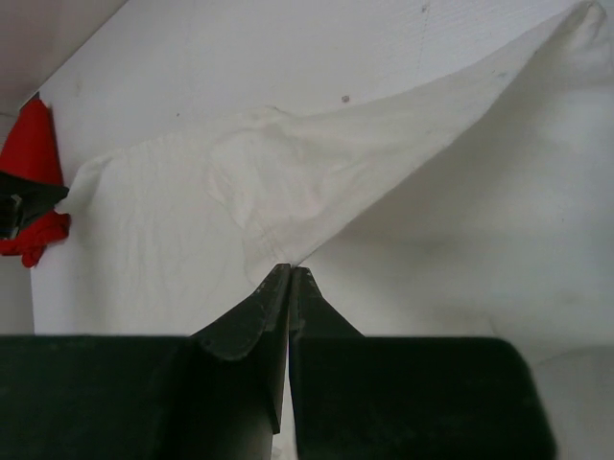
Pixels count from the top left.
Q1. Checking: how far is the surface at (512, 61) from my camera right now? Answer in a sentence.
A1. From the viewpoint of this photo, the surface at (512, 61) is 19.8 centimeters away.

